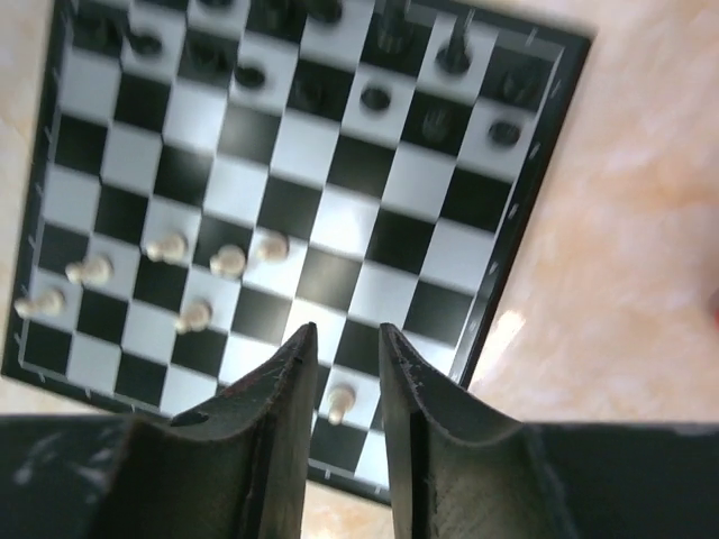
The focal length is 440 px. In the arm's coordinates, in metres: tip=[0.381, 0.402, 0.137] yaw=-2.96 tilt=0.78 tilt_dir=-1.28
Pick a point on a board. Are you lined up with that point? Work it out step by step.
Board: pixel (402, 216)
Where the gripper would land if lowered straight down: (368, 292)
Error right in the image ≈ 0.018 m
Error up in the image ≈ 0.042 m
Image right, in the arm's axes = (cos(yaw), sin(yaw)) = (cos(-2.96), sin(-2.96)) = (-0.984, -0.181)
Image up, in the arm's axes = (-sin(yaw), cos(yaw)) = (0.181, -0.984)
Move = error right × image right + error up × image up = 0.018 × (-0.984, -0.181) + 0.042 × (0.181, -0.984) = (-0.010, -0.045) m
New position = tip + move = (0.381, 0.402) + (-0.010, -0.045) = (0.371, 0.357) m
Length of the move = √((-0.010)² + (-0.045)²) = 0.046 m
Lined up (within 0.02 m)? 0.046 ≥ 0.02, so no
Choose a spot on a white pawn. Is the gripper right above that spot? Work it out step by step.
White pawn: pixel (48, 303)
Where the gripper would land if lowered straight down: (368, 292)
Error right in the image ≈ -0.196 m
Error up in the image ≈ -0.012 m
Image right, in the arm's axes = (cos(yaw), sin(yaw)) = (cos(-2.96), sin(-2.96)) = (-0.984, -0.181)
Image up, in the arm's axes = (-sin(yaw), cos(yaw)) = (0.181, -0.984)
Move = error right × image right + error up × image up = -0.196 × (-0.984, -0.181) + (-0.012) × (0.181, -0.984) = (0.191, 0.047) m
New position = tip + move = (0.381, 0.402) + (0.191, 0.047) = (0.572, 0.449) m
Length of the move = √(0.191² + 0.047²) = 0.197 m
Lined up (within 0.02 m)? 0.197 ≥ 0.02, so no
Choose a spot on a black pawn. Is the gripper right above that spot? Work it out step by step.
Black pawn: pixel (375, 98)
Where the gripper would land if lowered straight down: (368, 292)
Error right in the image ≈ 0.003 m
Error up in the image ≈ 0.102 m
Image right, in the arm's axes = (cos(yaw), sin(yaw)) = (cos(-2.96), sin(-2.96)) = (-0.984, -0.181)
Image up, in the arm's axes = (-sin(yaw), cos(yaw)) = (0.181, -0.984)
Move = error right × image right + error up × image up = 0.003 × (-0.984, -0.181) + 0.102 × (0.181, -0.984) = (0.016, -0.101) m
New position = tip + move = (0.381, 0.402) + (0.016, -0.101) = (0.397, 0.301) m
Length of the move = √(0.016² + (-0.101)²) = 0.102 m
Lined up (within 0.02 m)? 0.102 ≥ 0.02, so no
